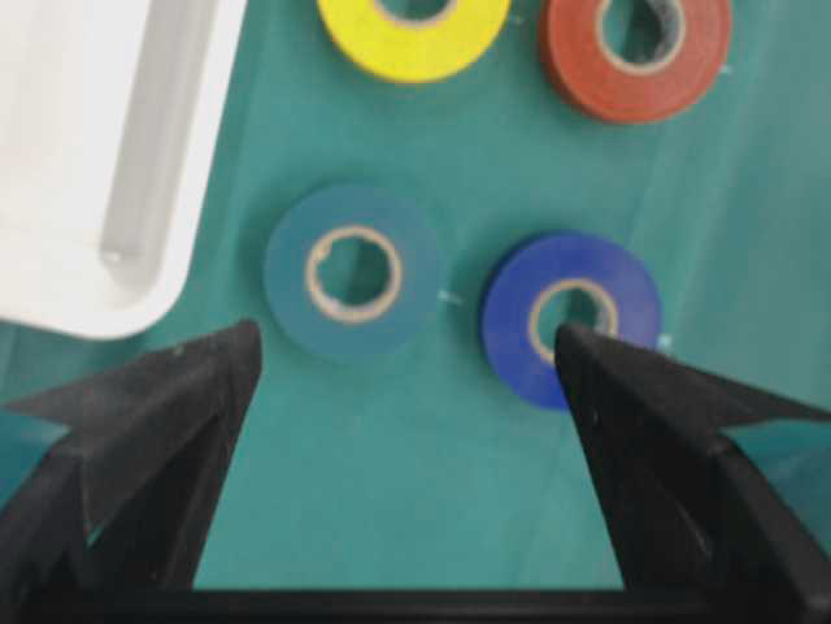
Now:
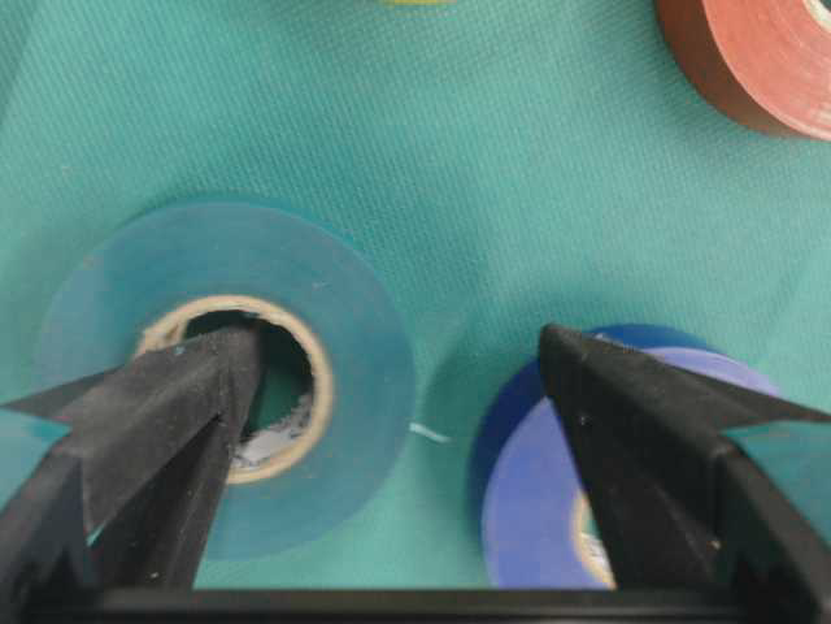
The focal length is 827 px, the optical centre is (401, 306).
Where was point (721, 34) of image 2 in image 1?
[569, 79]
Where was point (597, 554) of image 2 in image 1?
[549, 351]
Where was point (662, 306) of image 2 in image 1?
[569, 219]
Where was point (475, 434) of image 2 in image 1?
[478, 296]
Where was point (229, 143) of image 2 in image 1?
[340, 159]
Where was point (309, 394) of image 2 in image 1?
[389, 277]
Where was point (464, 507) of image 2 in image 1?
[477, 337]
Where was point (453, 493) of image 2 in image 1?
[471, 330]
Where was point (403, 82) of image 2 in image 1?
[420, 120]
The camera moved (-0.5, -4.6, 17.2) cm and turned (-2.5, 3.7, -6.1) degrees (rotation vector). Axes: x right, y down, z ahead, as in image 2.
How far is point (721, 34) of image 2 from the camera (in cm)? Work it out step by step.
Match in image 1: (569, 79)
Lens distortion: small
Corrected for the turn = (569, 79) rotated by (2.5, -3.7, 6.1) degrees = (541, 59)
Shift in x = 541 − 721 = -180 px
Pixels from centre = 541 − 401 = 140 px
Depth = (focal length × move right − pixels from centre × move ahead) / shift = (827 × (-0.5) − 140 × 17.2) / (-180) = (-413.5 − 2408) / (-180) = -2821.5 / (-180) = 15.7 cm
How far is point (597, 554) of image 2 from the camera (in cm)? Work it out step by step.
Match in image 1: (549, 351)
Lens distortion: small
Corrected for the turn = (549, 351) rotated by (2.5, -3.7, 6.1) degrees = (491, 327)
Shift in y = 327 − 554 = -227 px
Pixels from centre = 327 − 306 = 21 px
Depth = (focal length × move down − pixels from centre × move ahead) / shift = (827 × (-4.6) − 21 × 17.2) / (-227) = (-3804.2 − 361.2) / (-227) = -4165.4 / (-227) = 18.3 cm
